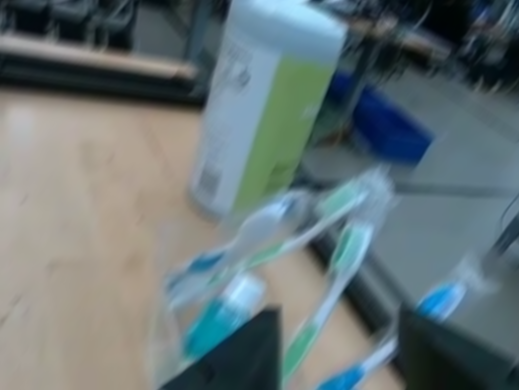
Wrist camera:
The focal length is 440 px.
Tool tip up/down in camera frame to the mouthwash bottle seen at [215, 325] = Down.
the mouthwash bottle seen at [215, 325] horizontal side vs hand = Left.
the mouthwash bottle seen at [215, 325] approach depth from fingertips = 0.152m.
